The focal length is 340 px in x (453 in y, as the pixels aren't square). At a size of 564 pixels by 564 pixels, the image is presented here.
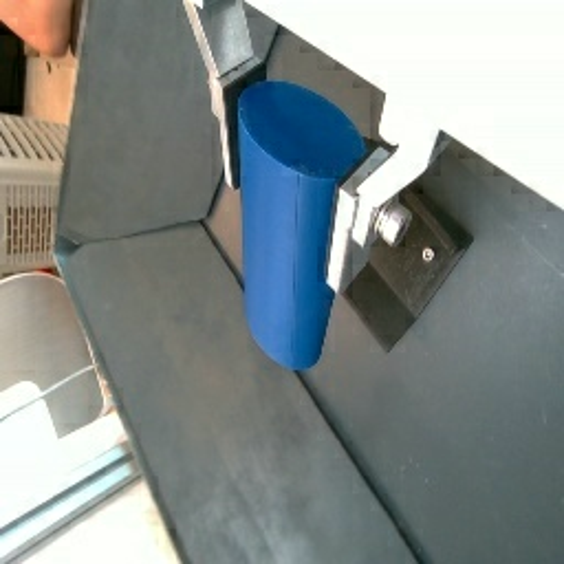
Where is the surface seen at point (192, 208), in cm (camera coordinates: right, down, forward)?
(-12.5, -8.3, 51.7)

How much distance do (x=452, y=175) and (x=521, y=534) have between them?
0.253 meters

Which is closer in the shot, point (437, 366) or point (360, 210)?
point (360, 210)

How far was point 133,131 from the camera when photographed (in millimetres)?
467

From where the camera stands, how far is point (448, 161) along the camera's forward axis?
0.316m

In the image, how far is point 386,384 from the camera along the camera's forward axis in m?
0.376

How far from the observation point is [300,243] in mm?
127

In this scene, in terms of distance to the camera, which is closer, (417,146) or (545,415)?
(417,146)

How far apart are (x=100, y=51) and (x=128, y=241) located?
204mm

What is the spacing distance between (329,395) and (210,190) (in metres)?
0.273

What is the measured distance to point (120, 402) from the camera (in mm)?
458

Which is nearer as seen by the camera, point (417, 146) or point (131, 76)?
point (417, 146)

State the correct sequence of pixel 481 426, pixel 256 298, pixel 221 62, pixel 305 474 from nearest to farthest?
pixel 221 62
pixel 256 298
pixel 481 426
pixel 305 474

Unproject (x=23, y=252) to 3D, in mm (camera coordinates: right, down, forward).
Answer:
(-989, -87, 1333)

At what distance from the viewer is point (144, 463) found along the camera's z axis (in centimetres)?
43.0

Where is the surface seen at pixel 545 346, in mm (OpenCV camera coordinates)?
(225, 41, 285)

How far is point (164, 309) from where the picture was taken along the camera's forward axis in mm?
492

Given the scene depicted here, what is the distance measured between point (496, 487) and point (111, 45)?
1.829 feet

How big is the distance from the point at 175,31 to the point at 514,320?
0.431m

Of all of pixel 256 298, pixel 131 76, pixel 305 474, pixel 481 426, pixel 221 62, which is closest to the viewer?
pixel 221 62

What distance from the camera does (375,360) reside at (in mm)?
381

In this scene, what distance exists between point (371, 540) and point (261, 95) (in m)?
0.376

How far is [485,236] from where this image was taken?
303mm
